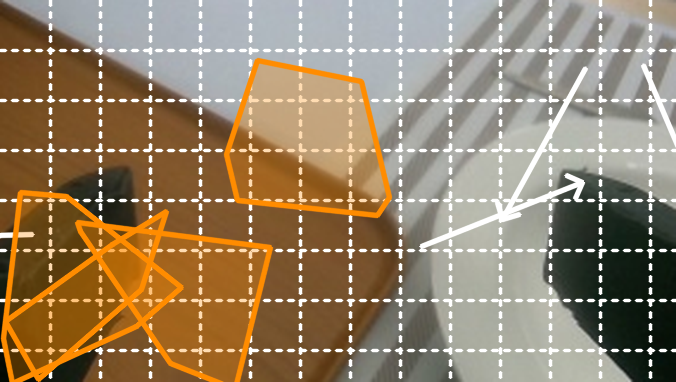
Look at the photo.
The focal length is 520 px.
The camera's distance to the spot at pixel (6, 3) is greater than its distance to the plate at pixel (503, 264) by 11.2 centimeters.
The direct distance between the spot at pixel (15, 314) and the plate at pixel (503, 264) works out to 20.3 centimeters.
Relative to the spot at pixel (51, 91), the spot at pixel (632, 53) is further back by 8.5 centimeters.
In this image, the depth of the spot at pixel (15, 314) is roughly 6.0 centimeters.
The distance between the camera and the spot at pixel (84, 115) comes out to 29.4 centimeters.
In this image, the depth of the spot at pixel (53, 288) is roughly 6.5 centimeters.
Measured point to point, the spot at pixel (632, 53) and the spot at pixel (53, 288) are 42.4 centimeters apart.
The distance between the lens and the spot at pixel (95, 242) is 7.7 centimeters.
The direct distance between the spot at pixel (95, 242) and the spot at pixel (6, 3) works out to 36.3 centimeters.
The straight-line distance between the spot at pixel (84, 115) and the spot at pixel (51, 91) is 3.3 centimeters.
